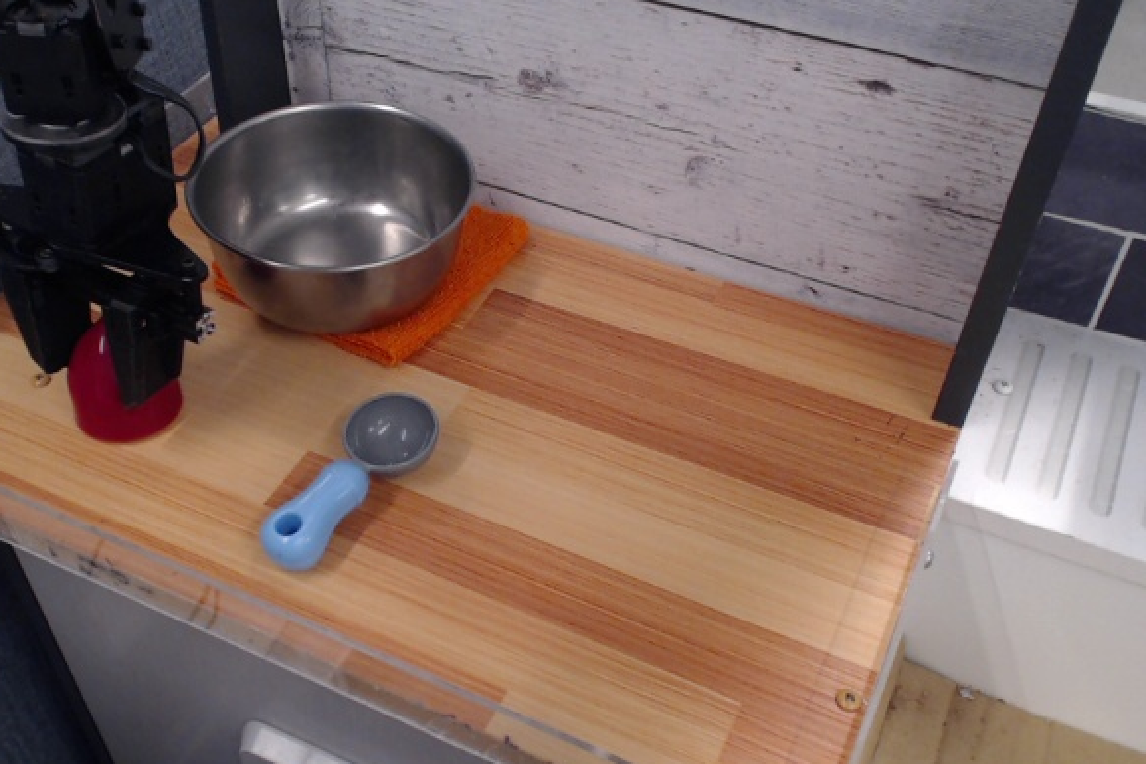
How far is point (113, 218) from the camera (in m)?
0.42
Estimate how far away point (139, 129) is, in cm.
41.5
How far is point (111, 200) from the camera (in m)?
0.41
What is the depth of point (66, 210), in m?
0.41
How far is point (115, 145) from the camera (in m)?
0.41
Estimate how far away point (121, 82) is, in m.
0.39
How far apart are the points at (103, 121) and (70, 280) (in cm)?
7.0
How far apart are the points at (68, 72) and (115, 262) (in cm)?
6.6
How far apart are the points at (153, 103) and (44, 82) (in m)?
0.04
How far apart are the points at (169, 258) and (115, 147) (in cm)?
4.1
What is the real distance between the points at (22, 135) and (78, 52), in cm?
3.3
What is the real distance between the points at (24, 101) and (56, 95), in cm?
1.1
